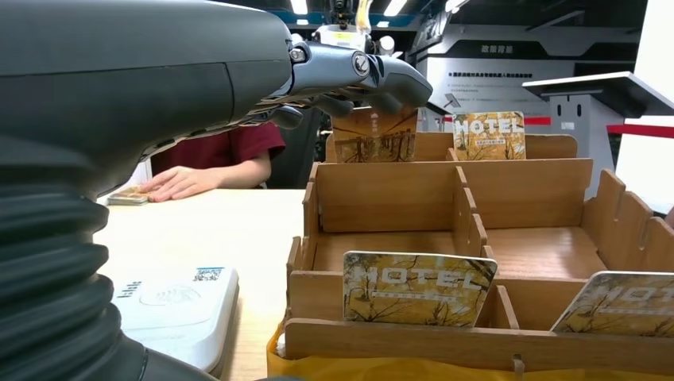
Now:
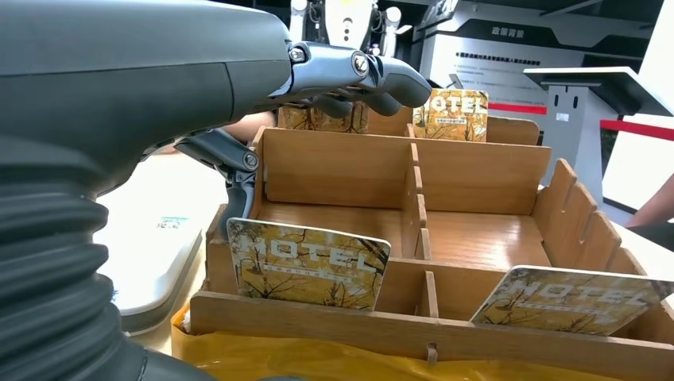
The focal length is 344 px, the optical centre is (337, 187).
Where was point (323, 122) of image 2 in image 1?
[372, 155]
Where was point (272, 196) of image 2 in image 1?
[328, 227]
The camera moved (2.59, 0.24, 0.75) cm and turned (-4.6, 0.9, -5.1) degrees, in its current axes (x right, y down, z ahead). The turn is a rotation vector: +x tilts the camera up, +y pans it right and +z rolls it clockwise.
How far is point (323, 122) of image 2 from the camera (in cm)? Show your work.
Match in image 1: (372, 155)
Lens distortion: small
Corrected for the turn = (372, 155) rotated by (4.6, -0.9, 5.1) degrees = (371, 130)
Disparity in x = 371 - 323 = 48 px
Pixels from centre = 371 - 337 = 34 px
Depth = (focal length * move right - pixels from centre * move ahead) / disparity = (344 * 2.59 - 34 * 0.75) / 48 = (890.96 - 25.5) / 48 = 865.46 / 48 = 18.0 cm
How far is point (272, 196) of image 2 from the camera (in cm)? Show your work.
Match in image 1: (328, 227)
Lens distortion: small
Corrected for the turn = (328, 227) rotated by (4.6, -0.9, 5.1) degrees = (320, 198)
Disparity in x = 320 - 272 = 48 px
Pixels from centre = 320 - 337 = -17 px
Depth = (focal length * move right - pixels from centre * move ahead) / disparity = (344 * 2.59 - (-17) * 0.75) / 48 = (890.96 - (-12.75)) / 48 = 903.71 / 48 = 18.8 cm
